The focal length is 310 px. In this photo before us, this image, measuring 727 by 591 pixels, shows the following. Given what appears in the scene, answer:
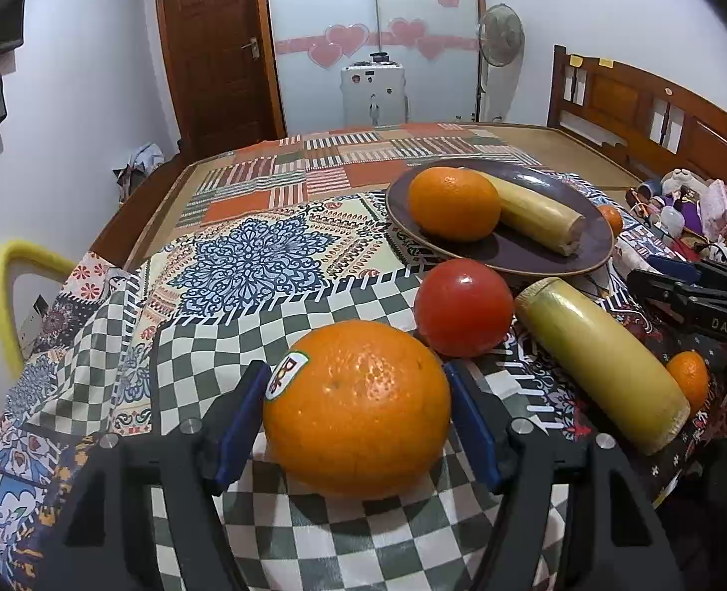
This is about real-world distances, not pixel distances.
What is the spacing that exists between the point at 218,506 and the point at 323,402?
76 millimetres

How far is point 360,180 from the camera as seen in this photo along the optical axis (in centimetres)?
75.2

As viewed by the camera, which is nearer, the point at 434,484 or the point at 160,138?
the point at 434,484

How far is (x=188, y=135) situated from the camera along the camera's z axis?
2082 millimetres

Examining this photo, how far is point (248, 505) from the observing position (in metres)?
0.096

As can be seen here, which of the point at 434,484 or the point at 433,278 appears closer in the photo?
the point at 434,484

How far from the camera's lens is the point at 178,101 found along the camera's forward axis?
1843 mm

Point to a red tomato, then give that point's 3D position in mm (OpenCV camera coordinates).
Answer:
(463, 306), at (43, 5, 127)

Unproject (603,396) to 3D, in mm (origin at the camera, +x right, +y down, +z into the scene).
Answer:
(110, 47, 103)

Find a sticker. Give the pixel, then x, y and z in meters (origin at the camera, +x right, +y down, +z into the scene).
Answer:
(287, 376), at (-0.024, 0.026, 0.093)

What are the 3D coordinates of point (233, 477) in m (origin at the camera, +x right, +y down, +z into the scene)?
(-0.033, 0.047, 0.064)

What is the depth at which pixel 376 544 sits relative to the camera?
87 mm

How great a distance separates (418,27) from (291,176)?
1675 mm

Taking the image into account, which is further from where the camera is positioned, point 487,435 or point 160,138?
point 160,138

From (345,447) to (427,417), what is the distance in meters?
0.025

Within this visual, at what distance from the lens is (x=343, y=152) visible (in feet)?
3.036

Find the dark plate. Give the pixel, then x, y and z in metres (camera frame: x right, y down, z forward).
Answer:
[508, 259], at (0.098, -0.024, 0.190)

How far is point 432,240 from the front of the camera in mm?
192

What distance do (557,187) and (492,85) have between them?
6.660 feet

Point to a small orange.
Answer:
(690, 374)

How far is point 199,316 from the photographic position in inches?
7.21
